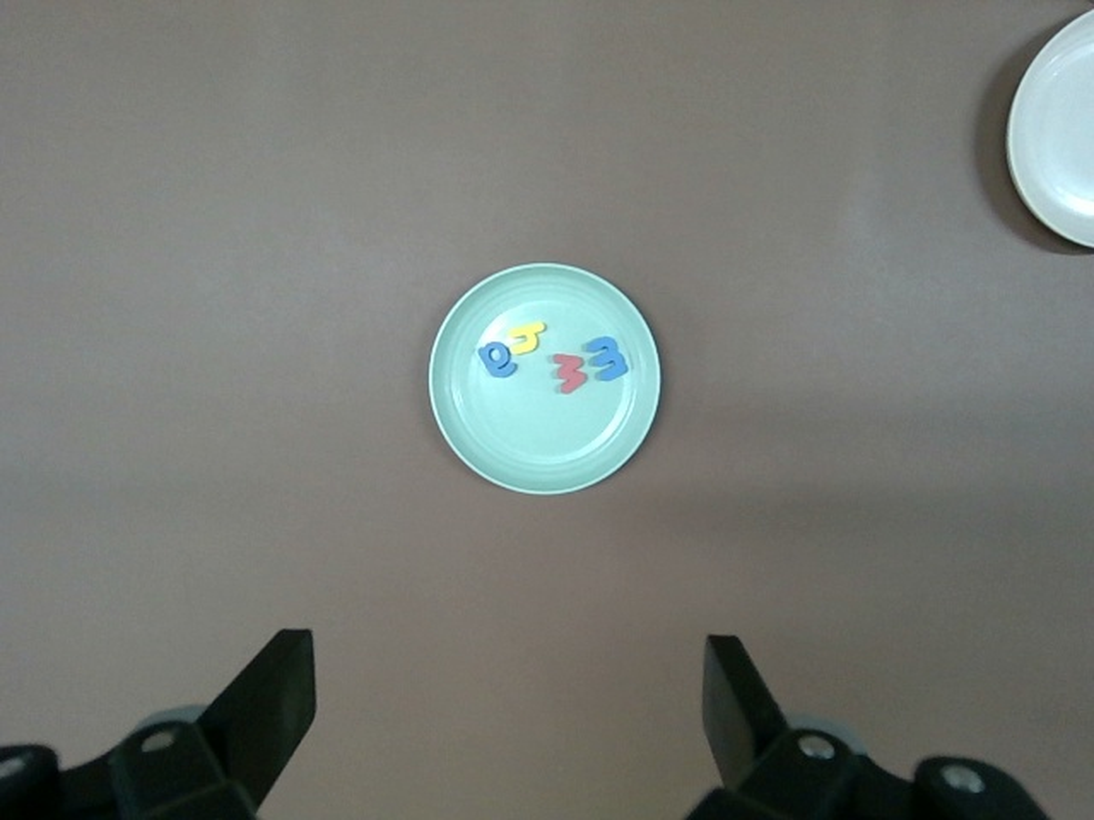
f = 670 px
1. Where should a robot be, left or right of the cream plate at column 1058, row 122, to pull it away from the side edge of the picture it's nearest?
Left.
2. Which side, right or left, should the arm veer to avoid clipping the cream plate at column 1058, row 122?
Left.
